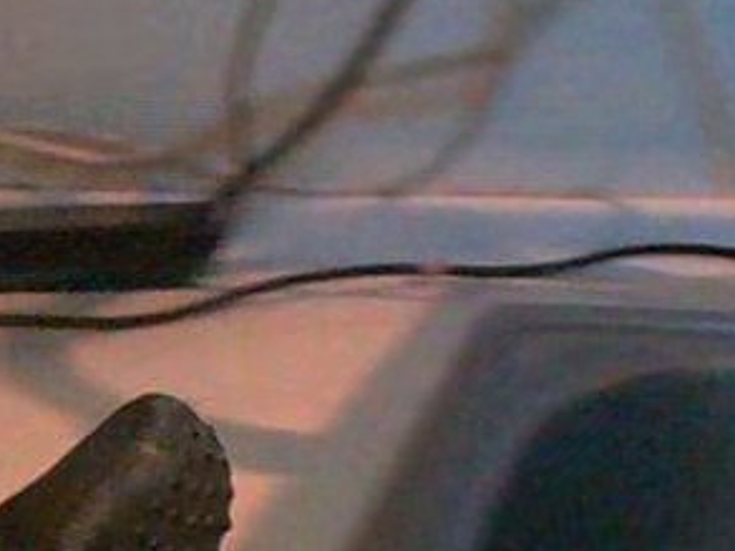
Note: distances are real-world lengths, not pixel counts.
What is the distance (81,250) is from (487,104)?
0.204 m

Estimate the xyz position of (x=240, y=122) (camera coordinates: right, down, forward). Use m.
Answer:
(-0.061, -0.074, 0.515)

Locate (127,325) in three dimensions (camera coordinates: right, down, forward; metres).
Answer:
(-0.104, 0.023, 0.453)

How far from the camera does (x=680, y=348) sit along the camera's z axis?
0.399m

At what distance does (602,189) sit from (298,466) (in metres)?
0.235

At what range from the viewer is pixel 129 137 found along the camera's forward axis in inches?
21.14

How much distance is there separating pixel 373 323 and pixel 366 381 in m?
0.059

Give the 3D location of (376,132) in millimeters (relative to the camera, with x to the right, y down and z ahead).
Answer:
(5, -68, 503)

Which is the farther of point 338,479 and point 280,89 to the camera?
point 280,89

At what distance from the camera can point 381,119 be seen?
0.500 m

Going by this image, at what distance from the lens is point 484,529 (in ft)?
0.937

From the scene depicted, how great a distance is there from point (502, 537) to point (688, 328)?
158mm

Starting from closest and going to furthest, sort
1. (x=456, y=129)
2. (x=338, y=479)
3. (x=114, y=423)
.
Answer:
1. (x=114, y=423)
2. (x=338, y=479)
3. (x=456, y=129)

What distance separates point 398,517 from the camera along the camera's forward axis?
0.948ft

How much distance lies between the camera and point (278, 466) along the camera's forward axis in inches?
12.74

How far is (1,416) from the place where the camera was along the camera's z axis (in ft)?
1.234

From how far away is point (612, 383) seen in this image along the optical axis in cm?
37.8

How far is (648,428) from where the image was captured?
383 millimetres

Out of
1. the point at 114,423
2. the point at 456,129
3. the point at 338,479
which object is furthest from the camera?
the point at 456,129

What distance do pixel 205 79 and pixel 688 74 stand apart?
22.9 centimetres

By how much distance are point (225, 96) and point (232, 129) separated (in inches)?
0.63

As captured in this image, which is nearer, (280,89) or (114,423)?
(114,423)
